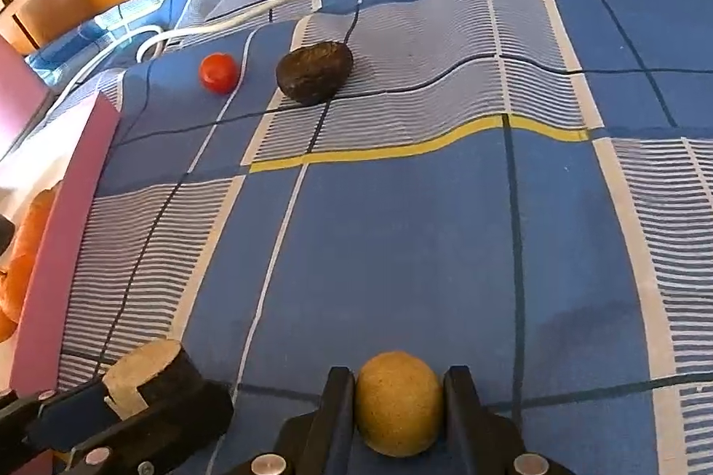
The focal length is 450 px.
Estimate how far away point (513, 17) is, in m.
0.211
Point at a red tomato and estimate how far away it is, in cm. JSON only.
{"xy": [219, 69], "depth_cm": 25.3}
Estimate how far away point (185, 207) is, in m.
0.207
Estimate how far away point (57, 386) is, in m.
0.161
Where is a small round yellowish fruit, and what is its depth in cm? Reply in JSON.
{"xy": [397, 388], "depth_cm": 10.8}
